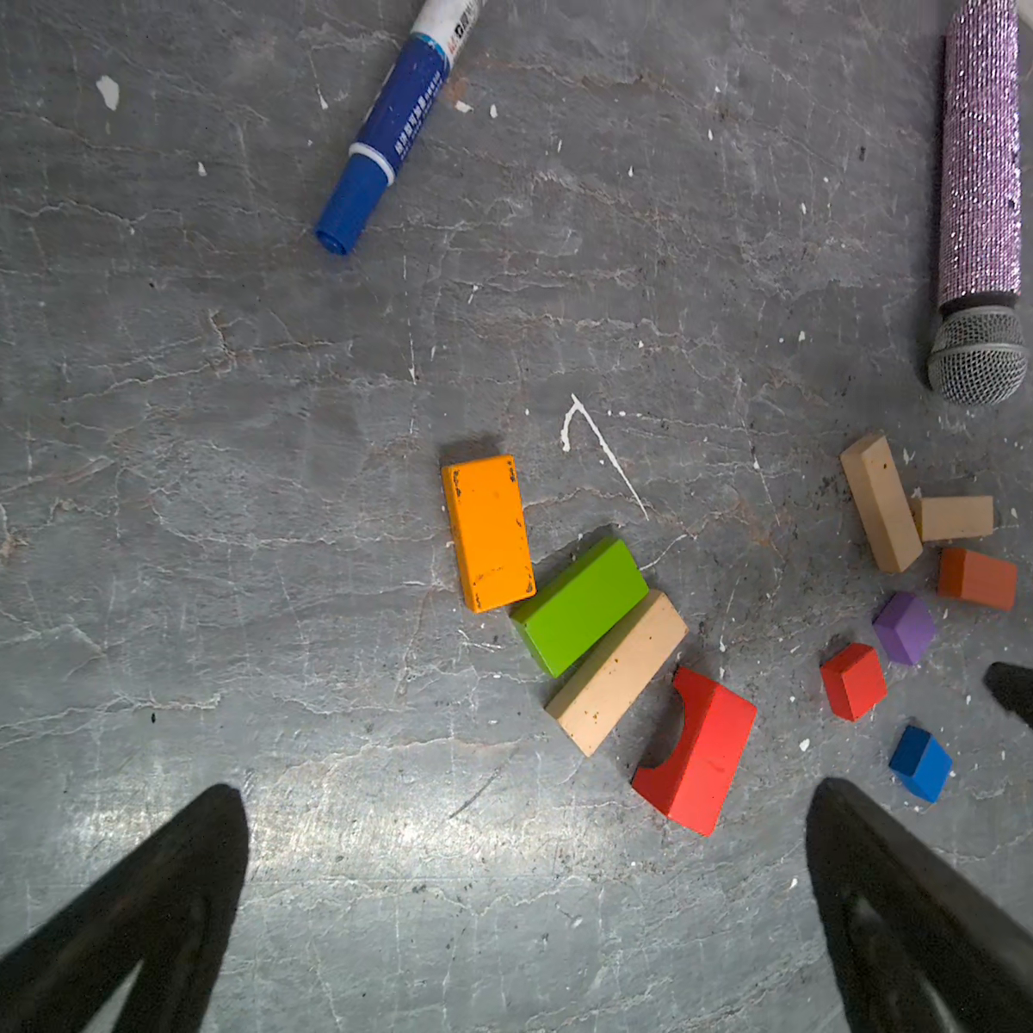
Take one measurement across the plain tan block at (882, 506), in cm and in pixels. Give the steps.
True size: about 8.0 cm
Opposite edges: (860, 440), (904, 569)
Apparent size = sqrt((904 - 860)^2 + (569 - 440)^2) = 136 px
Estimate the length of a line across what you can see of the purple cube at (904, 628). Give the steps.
True size: about 3.8 cm
Opposite edges: (889, 657), (920, 598)
Apparent size = sqrt((920 - 889)^2 + (657 - 598)^2) = 67 px
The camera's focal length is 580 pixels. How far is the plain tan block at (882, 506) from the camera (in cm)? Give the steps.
Depth = focal length * true size / apparent size = 580 * 8.0 / 136 = 34.1 cm
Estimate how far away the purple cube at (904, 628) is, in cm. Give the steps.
Depth = focal length * true size / apparent size = 580 * 3.8 / 67 = 32.9 cm
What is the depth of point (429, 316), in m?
0.245
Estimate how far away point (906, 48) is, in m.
0.373
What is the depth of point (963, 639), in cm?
39.6
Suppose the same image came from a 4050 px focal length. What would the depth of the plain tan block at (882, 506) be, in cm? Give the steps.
Depth = focal length * true size / apparent size = 4050 * 8.0 / 136 = 238.2 cm
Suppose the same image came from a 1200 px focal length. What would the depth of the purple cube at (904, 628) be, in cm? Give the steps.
Depth = focal length * true size / apparent size = 1200 * 3.8 / 67 = 68.1 cm
